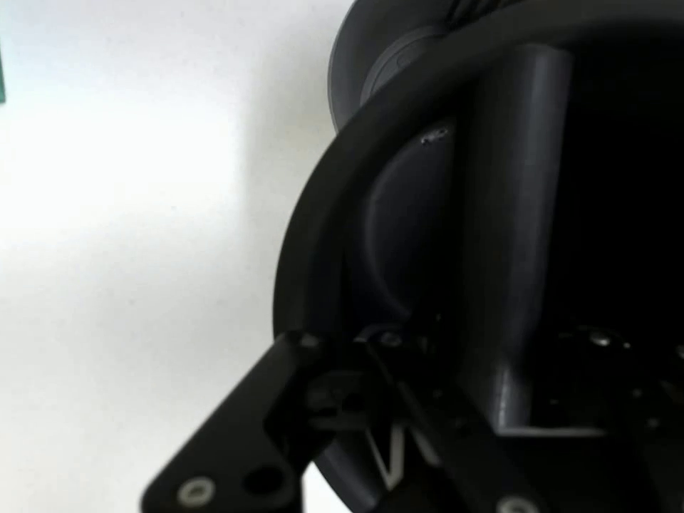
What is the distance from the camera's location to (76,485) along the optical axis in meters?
0.52

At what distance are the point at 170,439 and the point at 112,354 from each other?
0.10m

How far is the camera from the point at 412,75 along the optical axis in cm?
12.6

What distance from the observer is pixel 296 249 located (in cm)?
14.8

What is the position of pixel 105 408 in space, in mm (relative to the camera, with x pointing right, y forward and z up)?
(-219, 511, -142)

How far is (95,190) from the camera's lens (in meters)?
0.49

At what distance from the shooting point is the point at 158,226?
0.48 m

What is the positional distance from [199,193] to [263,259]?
0.08 metres

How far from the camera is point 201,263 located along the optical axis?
48.6 cm

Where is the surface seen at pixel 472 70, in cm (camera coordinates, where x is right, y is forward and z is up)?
(3.1, 12.1, 4.4)

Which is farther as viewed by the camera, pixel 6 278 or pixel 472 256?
pixel 6 278

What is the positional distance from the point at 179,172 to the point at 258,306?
13.7cm

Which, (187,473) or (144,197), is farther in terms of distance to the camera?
(144,197)

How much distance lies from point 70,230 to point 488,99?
0.46 meters

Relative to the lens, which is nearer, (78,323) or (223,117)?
(223,117)

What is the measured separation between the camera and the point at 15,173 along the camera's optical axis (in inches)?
19.32

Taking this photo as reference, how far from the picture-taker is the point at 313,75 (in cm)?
45.6

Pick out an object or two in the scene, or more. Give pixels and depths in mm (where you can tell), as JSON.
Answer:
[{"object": "cup", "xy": [306, 235], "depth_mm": 146}, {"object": "can", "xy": [359, 65]}]
